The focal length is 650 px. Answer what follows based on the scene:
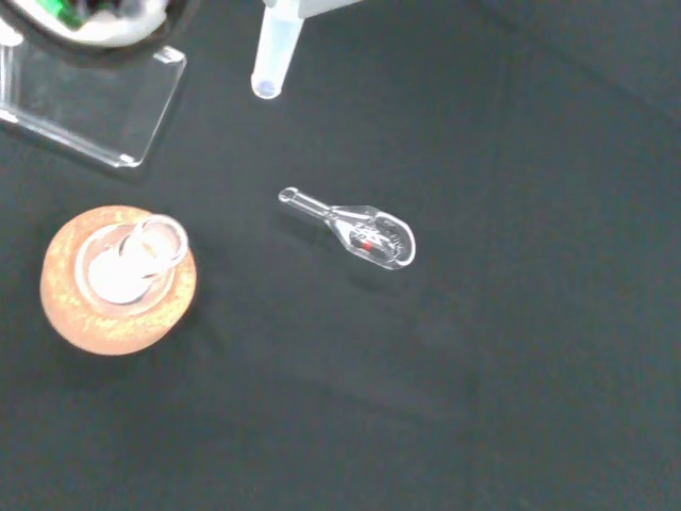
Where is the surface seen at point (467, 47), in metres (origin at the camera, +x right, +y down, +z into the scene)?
(0.114, -0.193, 0.601)

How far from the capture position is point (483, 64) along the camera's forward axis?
603mm

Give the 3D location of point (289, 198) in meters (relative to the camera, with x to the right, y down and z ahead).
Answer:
(-0.038, -0.041, 0.455)

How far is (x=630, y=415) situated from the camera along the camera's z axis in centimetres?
54.1

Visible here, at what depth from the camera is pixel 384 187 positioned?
0.500 metres

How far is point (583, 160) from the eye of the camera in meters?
0.625

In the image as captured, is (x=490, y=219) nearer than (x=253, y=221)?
No

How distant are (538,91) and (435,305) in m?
0.269

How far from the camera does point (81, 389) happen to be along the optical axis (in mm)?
356

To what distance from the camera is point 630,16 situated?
0.667m

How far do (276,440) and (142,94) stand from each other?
24.0cm

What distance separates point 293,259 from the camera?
0.442m

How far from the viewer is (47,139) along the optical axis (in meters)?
0.393

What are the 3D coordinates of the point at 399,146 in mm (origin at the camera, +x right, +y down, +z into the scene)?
(45, -89, 522)

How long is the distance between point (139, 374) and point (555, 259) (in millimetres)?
360

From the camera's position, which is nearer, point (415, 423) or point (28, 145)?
point (28, 145)

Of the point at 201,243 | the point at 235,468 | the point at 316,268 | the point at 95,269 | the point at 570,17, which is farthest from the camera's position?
the point at 570,17

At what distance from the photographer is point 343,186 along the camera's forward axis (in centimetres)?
48.2

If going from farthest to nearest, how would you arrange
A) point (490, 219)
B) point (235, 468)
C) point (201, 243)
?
point (490, 219) > point (201, 243) > point (235, 468)

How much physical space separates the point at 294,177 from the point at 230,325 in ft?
0.398

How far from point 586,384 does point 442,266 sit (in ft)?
0.514

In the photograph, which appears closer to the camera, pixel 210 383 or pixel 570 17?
pixel 210 383

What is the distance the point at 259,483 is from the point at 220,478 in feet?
0.077
